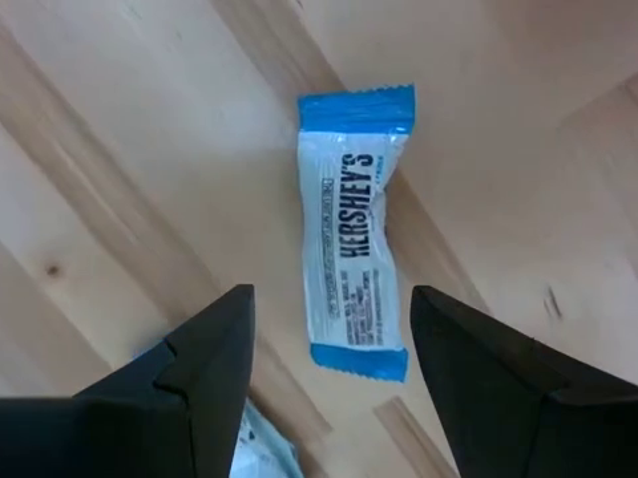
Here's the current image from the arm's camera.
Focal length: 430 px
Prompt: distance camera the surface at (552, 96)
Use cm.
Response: 12.7 centimetres

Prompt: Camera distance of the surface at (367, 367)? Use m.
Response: 0.144 metres

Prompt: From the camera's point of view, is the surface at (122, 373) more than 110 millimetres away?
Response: no

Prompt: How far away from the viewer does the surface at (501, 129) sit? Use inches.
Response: 5.1 inches

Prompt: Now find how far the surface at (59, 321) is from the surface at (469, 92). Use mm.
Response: 164 millimetres

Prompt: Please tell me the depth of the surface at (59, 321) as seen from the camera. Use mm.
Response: 159 millimetres

